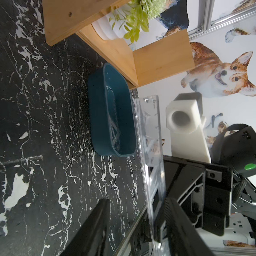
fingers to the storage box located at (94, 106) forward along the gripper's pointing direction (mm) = 280
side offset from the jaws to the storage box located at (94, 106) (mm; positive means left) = 112
